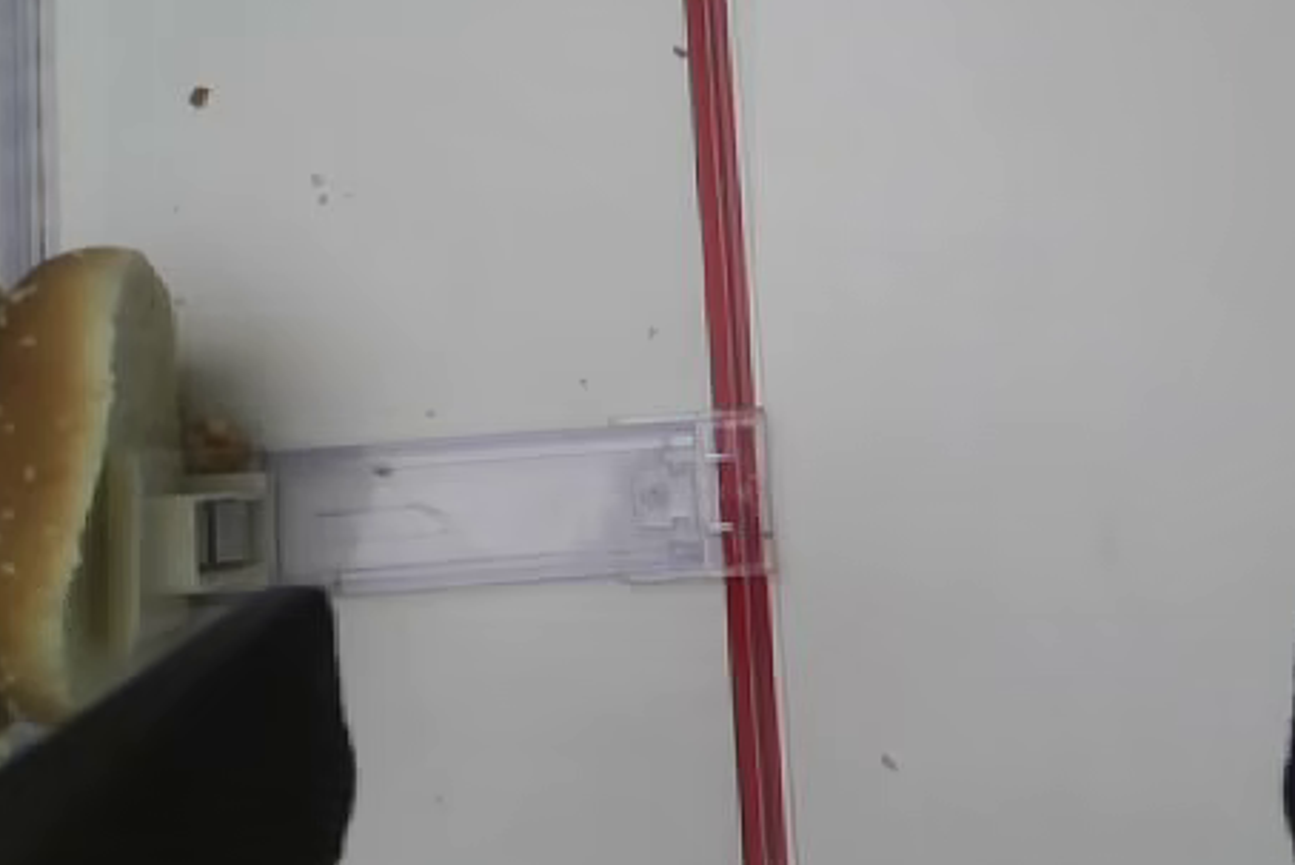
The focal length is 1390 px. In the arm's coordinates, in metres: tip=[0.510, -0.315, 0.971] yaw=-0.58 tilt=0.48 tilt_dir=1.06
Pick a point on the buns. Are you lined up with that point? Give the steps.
Buns: pixel (44, 475)
Spot straight below the gripper: (841, 540)
Gap right in the picture ≈ -0.135 m
Gap up in the picture ≈ 0.017 m
Picture right, in the arm's axes = (cos(yaw), sin(yaw)) = (cos(-0.58), sin(-0.58)) = (0.836, -0.548)
Picture up, in the arm's axes = (-sin(yaw), cos(yaw)) = (0.548, 0.836)
Move = gap right × picture right + gap up × picture up = -0.135 × (0.836, -0.548) + 0.017 × (0.548, 0.836) = (-0.104, 0.088) m
Goal = tip + move = (0.510, -0.315) + (-0.104, 0.088) = (0.406, -0.227) m
Distance to move = √((-0.104)² + 0.088²) = 0.136 m
Lined up (within 0.02 m)? 0.136 ≥ 0.02, so no
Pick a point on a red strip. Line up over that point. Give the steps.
Red strip: pixel (731, 532)
Spot straight below the gripper: (841, 540)
Gap right in the picture ≈ -0.025 m
Gap up in the picture ≈ 0.002 m
Picture right, in the arm's axes = (cos(yaw), sin(yaw)) = (cos(-0.58), sin(-0.58)) = (0.836, -0.548)
Picture up, in the arm's axes = (-sin(yaw), cos(yaw)) = (0.548, 0.836)
Move = gap right × picture right + gap up × picture up = -0.025 × (0.836, -0.548) + 0.002 × (0.548, 0.836) = (-0.020, 0.015) m
Goal = tip + move = (0.510, -0.315) + (-0.020, 0.015) = (0.490, -0.300) m
Distance to move = √((-0.020)² + 0.015²) = 0.025 m
Lined up before the move (within 0.02 m)? 0.025 ≥ 0.02, so no
